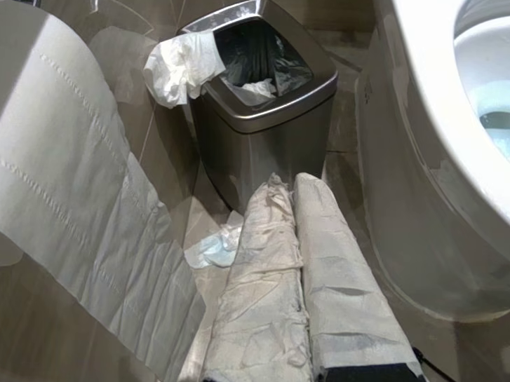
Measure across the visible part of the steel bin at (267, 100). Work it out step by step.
Physical span ≈ 22.6 cm
Opposite edges: (192, 117), (337, 85)
Apparent span = sqrt((337 - 192)^2 + (117 - 85)^2) = 148 px
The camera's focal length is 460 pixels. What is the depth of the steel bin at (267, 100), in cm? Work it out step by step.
Depth = focal length * physical span / apparent span = 460 * 22.6 / 148 = 70.2 cm
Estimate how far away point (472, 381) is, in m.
0.697
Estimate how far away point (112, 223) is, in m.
0.266
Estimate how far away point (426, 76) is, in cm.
45.9
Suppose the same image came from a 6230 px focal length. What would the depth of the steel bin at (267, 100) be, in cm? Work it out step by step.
Depth = focal length * physical span / apparent span = 6230 * 22.6 / 148 = 951.3 cm
